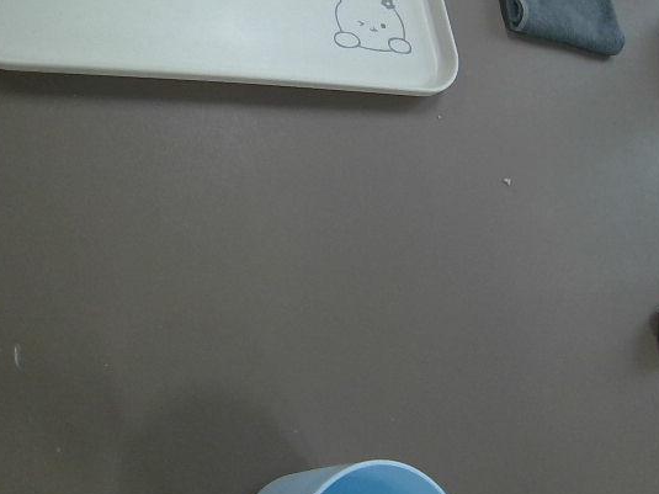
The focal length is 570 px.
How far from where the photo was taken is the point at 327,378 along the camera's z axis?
302 millimetres

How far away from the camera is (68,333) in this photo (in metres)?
0.25

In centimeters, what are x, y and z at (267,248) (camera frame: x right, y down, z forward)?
(-3.3, 0.1, 30.7)

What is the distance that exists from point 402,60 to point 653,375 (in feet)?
0.93

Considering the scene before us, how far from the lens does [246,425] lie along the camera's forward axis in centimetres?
27.7

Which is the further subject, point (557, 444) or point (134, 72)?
point (557, 444)

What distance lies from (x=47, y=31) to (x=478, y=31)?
0.982ft

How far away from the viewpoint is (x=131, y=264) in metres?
0.27

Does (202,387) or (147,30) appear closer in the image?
(202,387)

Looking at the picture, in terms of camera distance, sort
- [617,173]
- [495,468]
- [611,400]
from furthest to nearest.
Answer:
[617,173] → [611,400] → [495,468]

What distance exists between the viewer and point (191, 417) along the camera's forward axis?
26.7 centimetres

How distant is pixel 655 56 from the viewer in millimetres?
529

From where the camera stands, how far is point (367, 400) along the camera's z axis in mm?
309

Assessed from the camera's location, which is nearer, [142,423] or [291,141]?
[142,423]

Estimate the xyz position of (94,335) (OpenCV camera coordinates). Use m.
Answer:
(-0.107, 0.040, 0.258)

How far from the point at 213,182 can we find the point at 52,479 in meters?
0.16

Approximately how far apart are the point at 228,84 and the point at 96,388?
0.18 meters

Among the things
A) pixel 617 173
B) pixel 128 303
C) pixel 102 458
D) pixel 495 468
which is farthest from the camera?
pixel 617 173

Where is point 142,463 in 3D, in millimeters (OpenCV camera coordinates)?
(-83, 96, 253)

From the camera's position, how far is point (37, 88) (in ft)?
0.91

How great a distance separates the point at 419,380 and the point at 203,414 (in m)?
0.12

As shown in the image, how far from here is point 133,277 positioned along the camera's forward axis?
273 millimetres

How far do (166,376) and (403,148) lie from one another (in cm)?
20.2
